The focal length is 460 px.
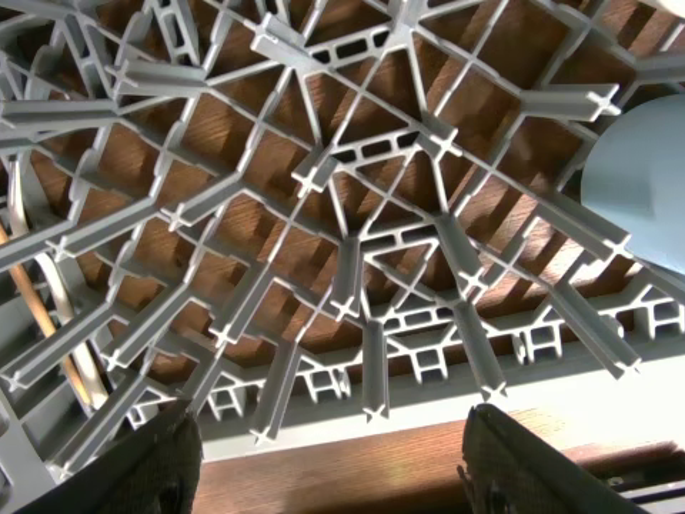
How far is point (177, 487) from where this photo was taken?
0.082 meters

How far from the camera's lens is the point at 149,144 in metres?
0.251

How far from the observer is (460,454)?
1.041 feet

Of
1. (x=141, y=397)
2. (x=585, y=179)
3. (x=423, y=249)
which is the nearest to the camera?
(x=585, y=179)

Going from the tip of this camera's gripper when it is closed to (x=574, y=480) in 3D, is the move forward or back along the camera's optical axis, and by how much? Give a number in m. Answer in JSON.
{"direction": "back", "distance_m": 0.032}

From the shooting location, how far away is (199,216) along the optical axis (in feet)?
0.594

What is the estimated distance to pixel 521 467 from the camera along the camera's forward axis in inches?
2.77

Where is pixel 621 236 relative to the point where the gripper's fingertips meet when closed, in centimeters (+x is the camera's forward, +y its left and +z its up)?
(7.3, -10.2, 4.2)

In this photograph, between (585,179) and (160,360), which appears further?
(160,360)

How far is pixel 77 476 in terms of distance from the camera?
0.061m

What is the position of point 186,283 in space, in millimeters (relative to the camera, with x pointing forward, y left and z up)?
(265, 90, -15)

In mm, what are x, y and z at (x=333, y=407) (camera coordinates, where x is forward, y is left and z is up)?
(278, 6, -90)

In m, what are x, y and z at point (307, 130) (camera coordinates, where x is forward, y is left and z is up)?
(0.239, 0.018, 0.065)

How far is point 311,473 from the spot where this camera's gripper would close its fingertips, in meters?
0.266

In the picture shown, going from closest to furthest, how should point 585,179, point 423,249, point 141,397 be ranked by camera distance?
point 585,179 → point 423,249 → point 141,397

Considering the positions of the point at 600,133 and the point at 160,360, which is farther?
the point at 160,360

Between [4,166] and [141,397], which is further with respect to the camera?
[141,397]

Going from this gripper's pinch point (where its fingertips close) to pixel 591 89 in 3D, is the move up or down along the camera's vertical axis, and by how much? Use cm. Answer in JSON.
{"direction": "up", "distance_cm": 9.1}

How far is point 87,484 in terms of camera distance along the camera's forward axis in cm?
5.9

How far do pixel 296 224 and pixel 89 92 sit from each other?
126 millimetres

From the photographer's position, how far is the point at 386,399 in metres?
0.204

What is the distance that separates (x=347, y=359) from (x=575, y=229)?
14.5cm

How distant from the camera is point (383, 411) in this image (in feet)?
0.645

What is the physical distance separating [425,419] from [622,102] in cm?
19.2

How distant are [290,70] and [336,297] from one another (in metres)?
0.114

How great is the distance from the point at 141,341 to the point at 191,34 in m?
0.148

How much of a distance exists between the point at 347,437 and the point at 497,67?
8.56 inches
